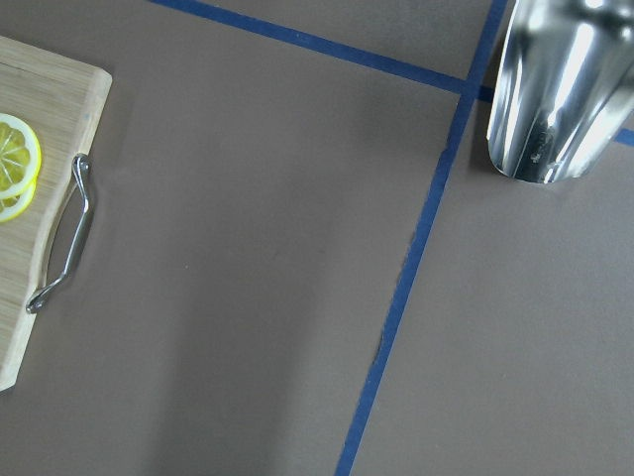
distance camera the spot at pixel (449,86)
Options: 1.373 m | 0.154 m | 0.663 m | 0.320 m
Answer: 0.320 m
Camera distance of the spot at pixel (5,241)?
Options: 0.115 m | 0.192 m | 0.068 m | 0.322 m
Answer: 0.322 m
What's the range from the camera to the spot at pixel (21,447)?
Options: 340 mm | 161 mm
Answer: 340 mm
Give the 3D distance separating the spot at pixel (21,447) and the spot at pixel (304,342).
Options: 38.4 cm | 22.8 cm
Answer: 22.8 cm
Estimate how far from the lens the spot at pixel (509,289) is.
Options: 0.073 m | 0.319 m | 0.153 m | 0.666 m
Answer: 0.319 m
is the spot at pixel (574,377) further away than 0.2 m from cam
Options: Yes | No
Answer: Yes
